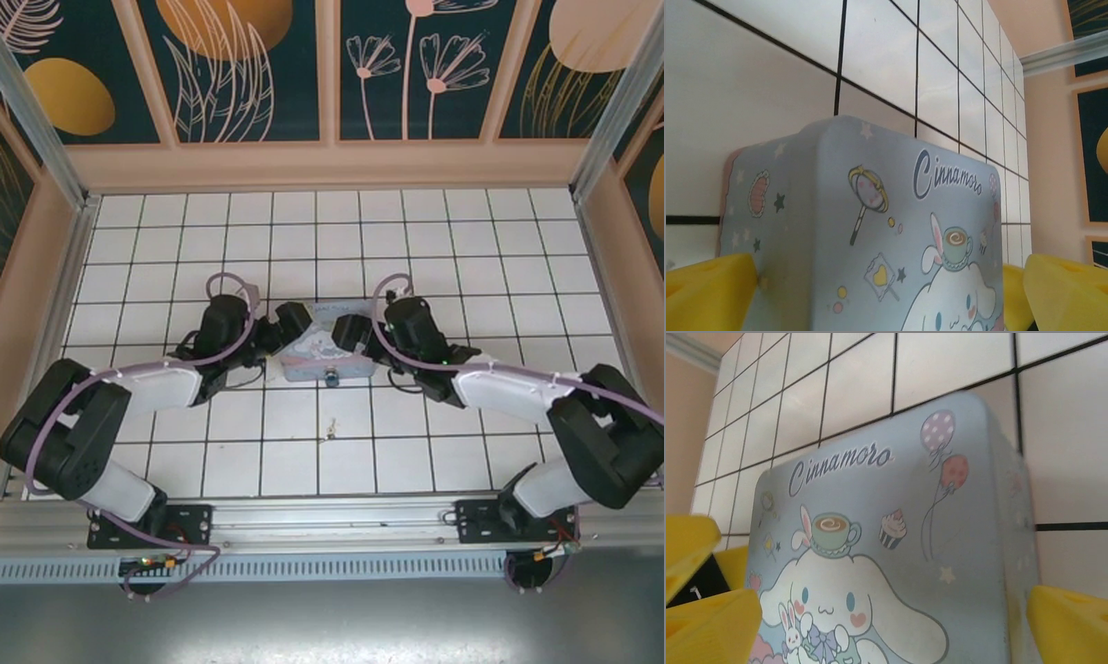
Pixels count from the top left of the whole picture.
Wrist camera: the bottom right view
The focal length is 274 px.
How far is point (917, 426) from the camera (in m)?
0.116
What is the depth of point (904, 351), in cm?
24.0
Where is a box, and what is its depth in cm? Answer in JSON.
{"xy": [894, 540], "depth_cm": 11.2}
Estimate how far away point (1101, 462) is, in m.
0.135
